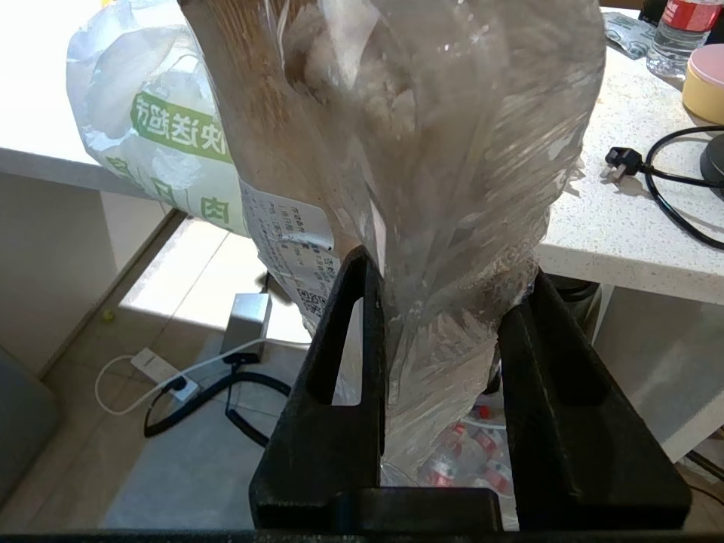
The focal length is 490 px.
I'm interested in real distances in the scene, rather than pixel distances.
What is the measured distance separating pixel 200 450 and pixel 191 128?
3.212 feet

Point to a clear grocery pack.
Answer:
(425, 151)

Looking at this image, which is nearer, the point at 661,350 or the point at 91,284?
the point at 661,350

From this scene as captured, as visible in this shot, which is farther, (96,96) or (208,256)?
(208,256)

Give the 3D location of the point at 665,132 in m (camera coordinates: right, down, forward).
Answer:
(0.352, -0.162, 0.537)

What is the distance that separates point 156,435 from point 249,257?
571 millimetres

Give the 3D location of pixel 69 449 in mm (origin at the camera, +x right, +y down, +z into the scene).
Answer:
(-687, 417, 1182)

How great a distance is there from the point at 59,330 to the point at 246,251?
530 mm

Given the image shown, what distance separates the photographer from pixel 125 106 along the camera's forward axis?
41.0 cm

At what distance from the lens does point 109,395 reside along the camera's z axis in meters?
1.264

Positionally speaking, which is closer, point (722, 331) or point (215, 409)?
point (722, 331)

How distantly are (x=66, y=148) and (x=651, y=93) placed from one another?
710 mm

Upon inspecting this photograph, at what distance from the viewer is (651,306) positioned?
2.550ft

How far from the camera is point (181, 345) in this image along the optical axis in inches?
52.94

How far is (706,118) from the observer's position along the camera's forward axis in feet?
1.790

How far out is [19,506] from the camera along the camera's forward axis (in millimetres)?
1109

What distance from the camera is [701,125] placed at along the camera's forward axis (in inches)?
21.48

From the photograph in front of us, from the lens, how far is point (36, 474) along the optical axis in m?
1.149
